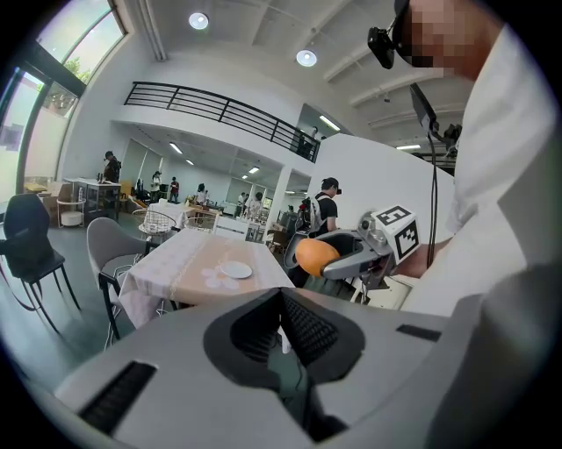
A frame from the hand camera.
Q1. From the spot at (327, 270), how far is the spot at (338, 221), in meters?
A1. Roughly 2.986 m.

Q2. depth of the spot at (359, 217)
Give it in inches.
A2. Roughly 96.8 in.

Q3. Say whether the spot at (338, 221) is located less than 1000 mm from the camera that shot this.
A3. No.

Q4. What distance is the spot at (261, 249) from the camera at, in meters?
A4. Roughly 1.056 m.

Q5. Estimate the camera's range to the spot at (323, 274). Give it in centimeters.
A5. Roughly 18.8 cm.

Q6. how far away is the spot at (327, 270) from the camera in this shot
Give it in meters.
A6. Roughly 0.184 m.

